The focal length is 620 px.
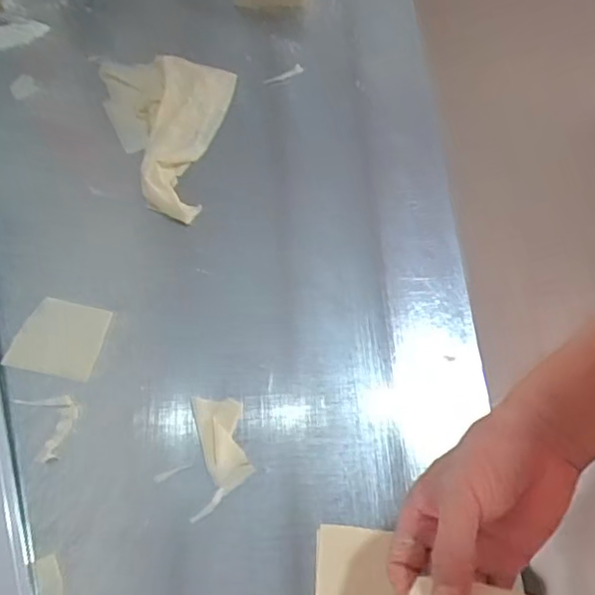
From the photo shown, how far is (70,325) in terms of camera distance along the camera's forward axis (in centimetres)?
62.2

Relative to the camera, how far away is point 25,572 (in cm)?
52.9

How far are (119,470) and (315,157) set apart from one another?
1.288 feet

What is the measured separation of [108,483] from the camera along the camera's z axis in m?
0.55

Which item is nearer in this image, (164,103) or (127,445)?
(127,445)

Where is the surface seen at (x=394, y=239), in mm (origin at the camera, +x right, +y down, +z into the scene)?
(104, -62, 665)

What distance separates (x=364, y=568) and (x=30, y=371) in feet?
1.18

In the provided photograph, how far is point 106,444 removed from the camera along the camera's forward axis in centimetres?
56.9

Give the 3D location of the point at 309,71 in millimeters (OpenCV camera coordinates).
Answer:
(15, -278, 756)

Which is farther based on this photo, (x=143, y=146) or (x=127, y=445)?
(x=143, y=146)

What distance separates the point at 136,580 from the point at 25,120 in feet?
1.73

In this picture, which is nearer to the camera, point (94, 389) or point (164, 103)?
point (94, 389)

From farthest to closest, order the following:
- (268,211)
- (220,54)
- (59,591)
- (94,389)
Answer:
(220,54) > (268,211) > (94,389) > (59,591)

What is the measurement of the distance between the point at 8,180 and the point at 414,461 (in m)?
0.54

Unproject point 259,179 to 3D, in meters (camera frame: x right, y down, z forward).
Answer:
(-0.042, -0.131, 0.688)

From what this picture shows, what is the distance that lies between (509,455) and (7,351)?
1.569 ft

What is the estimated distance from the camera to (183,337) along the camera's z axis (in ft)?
2.04

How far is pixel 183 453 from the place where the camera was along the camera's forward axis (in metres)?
0.56

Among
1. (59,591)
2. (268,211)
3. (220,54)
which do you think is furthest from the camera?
(220,54)

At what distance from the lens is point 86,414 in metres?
0.58

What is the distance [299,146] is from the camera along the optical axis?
708 mm

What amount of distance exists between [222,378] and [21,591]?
0.25 metres

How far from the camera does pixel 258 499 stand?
0.55m
